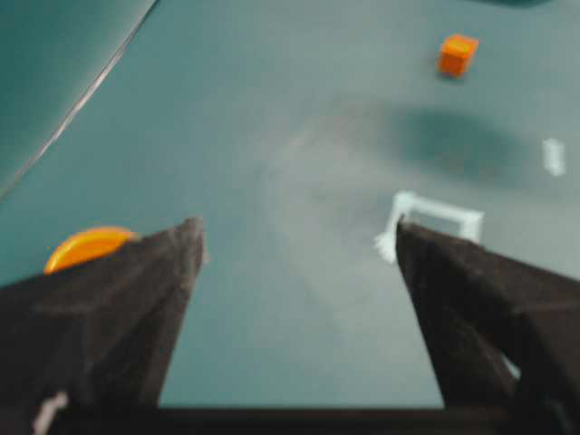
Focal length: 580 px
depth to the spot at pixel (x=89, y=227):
413 millimetres.
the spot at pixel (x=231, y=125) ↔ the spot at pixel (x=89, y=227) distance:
147 millimetres.
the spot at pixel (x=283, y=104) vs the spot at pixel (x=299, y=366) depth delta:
154 millimetres.
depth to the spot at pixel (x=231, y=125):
486 millimetres.
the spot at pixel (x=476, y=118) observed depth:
504 millimetres.
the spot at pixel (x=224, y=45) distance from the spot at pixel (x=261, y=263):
256 millimetres.
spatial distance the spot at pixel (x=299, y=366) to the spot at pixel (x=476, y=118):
282 millimetres.
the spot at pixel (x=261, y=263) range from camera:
399 millimetres.
